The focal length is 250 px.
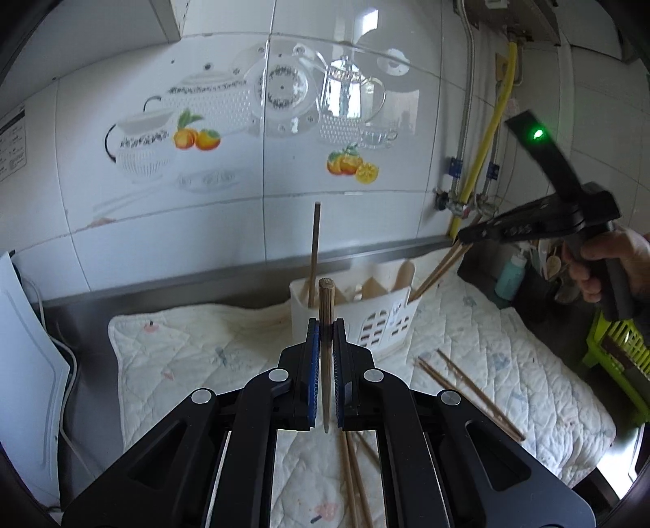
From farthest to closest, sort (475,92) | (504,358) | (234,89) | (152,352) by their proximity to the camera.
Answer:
(475,92) > (504,358) > (152,352) > (234,89)

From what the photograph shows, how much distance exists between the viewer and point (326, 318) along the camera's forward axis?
0.393ft

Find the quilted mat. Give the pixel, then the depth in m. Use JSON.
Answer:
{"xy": [171, 358], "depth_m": 0.331}

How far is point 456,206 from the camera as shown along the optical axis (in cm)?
46.5

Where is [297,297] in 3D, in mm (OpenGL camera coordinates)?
(-37, -43, -312)

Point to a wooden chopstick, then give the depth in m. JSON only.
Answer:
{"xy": [326, 358], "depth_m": 0.119}

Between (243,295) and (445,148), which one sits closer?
(243,295)

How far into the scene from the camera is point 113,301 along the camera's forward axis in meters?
0.293

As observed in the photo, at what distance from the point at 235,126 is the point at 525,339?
2.192ft

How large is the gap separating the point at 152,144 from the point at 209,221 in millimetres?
145

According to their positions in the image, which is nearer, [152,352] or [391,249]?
[152,352]

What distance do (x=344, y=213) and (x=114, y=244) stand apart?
1.268ft

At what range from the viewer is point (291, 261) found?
41.6cm

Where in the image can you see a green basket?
(621, 347)

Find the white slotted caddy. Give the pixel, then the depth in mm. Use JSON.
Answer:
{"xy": [390, 321], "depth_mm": 340}

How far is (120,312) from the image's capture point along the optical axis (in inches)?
11.91

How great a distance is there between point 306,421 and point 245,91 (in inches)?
14.00

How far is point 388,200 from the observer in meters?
0.455

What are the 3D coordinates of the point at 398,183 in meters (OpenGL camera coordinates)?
(0.135, 0.150, -0.446)

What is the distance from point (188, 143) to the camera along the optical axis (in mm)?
268

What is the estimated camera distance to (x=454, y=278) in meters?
0.606
